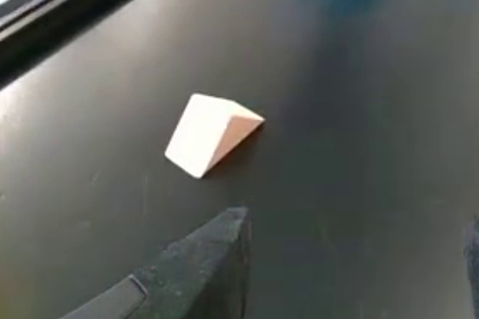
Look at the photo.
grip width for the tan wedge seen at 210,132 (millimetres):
35
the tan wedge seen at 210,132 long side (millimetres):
49
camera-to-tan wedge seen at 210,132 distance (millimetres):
318
